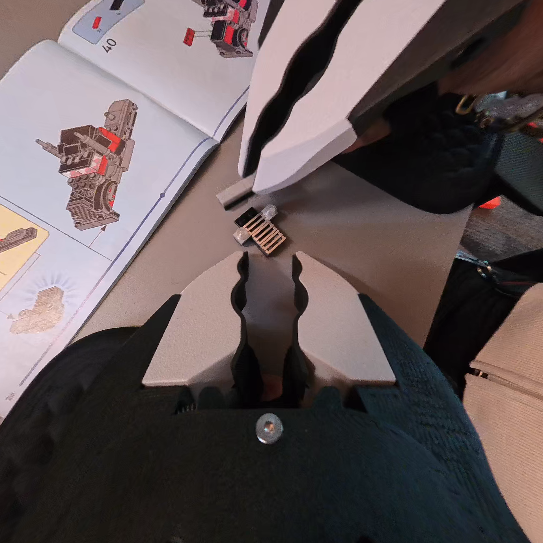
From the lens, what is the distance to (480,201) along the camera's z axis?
13.89 inches

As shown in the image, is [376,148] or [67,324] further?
[376,148]

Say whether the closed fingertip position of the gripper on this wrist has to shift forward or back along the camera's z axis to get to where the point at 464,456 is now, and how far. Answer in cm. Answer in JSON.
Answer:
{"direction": "back", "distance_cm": 9.6}

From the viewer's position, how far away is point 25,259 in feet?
0.427

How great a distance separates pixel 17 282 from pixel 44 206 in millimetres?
46

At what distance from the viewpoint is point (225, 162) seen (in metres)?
0.159

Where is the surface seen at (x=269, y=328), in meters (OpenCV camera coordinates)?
(-0.001, 0.036, 0.145)

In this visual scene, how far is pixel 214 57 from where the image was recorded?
0.169 m

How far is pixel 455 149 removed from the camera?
0.544 ft

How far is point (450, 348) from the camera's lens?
20.9 cm

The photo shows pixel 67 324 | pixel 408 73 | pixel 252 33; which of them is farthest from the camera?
pixel 252 33

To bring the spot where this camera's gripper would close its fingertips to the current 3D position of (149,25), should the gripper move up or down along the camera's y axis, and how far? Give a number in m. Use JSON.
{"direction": "up", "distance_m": 0.169}

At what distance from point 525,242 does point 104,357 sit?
1639 millimetres

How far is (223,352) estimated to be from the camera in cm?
7.0

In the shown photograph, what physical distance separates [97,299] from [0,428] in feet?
0.220

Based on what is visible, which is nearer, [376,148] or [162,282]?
[162,282]

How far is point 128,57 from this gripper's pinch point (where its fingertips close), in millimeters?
172

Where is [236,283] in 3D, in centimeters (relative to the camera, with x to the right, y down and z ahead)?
(-1.5, 0.5, 9.9)

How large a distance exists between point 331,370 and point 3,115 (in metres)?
0.232

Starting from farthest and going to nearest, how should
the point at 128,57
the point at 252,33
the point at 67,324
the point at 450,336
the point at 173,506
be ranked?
the point at 450,336 → the point at 252,33 → the point at 128,57 → the point at 67,324 → the point at 173,506

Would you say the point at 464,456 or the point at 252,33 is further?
the point at 252,33

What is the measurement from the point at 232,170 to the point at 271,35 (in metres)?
0.072

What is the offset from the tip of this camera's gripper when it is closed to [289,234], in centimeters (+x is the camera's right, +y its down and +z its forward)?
(1.3, -1.6, 1.3)

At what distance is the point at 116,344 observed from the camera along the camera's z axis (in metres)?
0.116

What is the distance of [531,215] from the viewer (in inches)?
44.20

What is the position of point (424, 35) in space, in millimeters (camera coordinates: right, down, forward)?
(48, -75, 72)

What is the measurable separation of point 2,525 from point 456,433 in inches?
6.91
